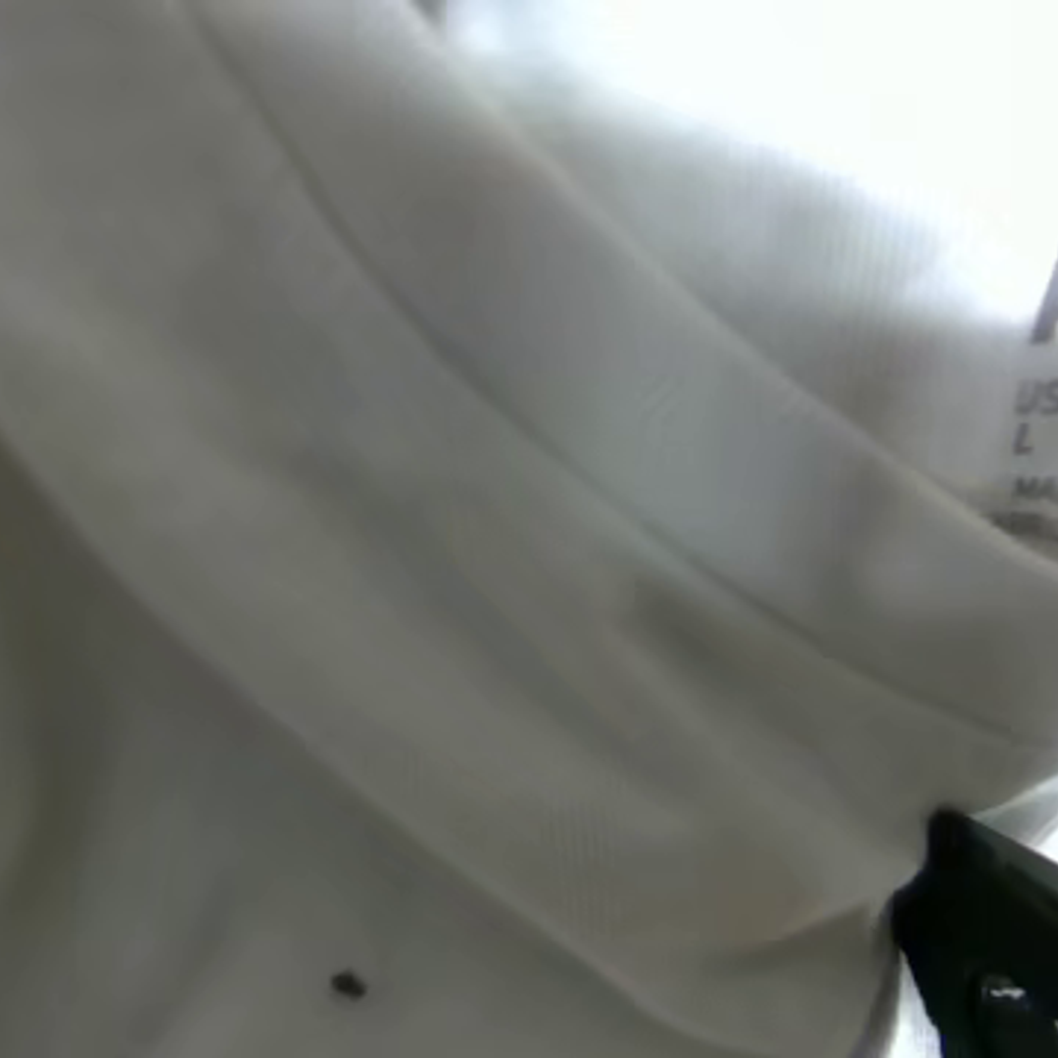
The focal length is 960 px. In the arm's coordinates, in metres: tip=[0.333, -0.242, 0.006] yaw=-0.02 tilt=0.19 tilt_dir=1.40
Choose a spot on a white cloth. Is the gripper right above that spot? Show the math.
White cloth: pixel (221, 598)
Where the gripper would land: (445, 868)
Offset right in the image ≈ -0.022 m
Offset up in the image ≈ 0.028 m
Image right, in the arm's axes = (cos(yaw), sin(yaw)) = (cos(-0.02), sin(-0.02)) = (1.000, -0.020)
Image up, in the arm's axes = (-sin(yaw), cos(yaw)) = (0.020, 1.000)
Move = offset right × image right + offset up × image up = -0.022 × (1.000, -0.020) + 0.028 × (0.020, 1.000) = (-0.021, 0.028) m
Target = tip + move = (0.333, -0.242) + (-0.021, 0.028) = (0.312, -0.214) m
Distance to move = √((-0.021)² + 0.028²) = 0.035 m
Lined up (within 0.02 m)? 0.035 ≥ 0.02, so no
